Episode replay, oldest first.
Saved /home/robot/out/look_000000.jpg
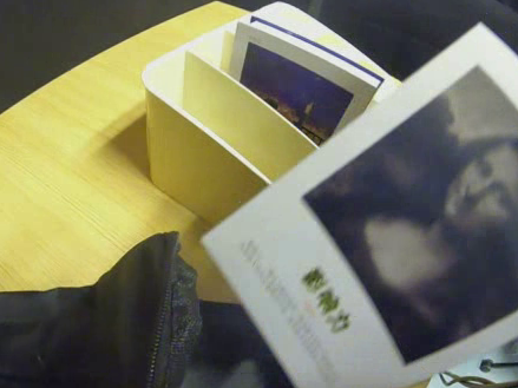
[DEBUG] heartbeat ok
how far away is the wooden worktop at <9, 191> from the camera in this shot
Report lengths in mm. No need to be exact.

447 mm

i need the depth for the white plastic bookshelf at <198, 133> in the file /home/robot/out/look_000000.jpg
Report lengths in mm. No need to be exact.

382 mm

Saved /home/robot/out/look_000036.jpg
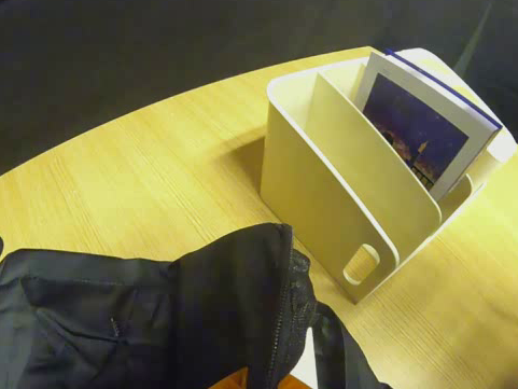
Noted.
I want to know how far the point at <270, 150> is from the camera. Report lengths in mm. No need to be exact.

423 mm

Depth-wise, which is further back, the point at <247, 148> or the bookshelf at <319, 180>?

the point at <247, 148>

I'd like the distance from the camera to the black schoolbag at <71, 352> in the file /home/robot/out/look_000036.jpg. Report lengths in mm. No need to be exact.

287 mm

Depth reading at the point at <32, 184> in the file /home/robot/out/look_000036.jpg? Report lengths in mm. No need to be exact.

483 mm

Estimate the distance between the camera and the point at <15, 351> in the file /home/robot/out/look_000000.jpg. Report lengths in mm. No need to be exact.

285 mm

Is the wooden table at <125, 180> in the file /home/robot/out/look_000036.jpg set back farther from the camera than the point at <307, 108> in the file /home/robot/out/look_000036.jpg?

yes

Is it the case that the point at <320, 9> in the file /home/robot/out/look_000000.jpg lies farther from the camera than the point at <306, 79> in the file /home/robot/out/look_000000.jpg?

yes

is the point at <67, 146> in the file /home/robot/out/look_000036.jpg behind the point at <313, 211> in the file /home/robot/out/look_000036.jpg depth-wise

yes

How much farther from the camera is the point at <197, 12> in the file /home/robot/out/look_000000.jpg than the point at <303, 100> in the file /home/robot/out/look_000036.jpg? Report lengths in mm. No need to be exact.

406 mm

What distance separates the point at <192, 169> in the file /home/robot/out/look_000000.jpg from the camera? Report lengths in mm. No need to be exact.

439 mm

